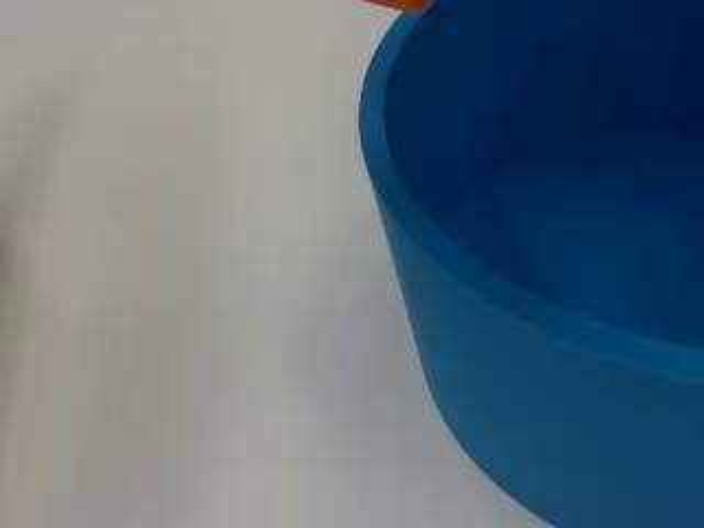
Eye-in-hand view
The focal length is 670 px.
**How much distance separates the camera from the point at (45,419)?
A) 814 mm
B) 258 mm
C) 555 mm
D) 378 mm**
B

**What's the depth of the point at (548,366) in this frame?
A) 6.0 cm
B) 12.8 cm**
B

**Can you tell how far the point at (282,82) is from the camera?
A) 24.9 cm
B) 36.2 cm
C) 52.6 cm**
B

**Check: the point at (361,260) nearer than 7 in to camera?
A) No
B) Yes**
A

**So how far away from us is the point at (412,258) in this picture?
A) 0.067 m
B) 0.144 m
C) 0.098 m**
B

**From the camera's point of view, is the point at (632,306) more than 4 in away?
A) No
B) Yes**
B

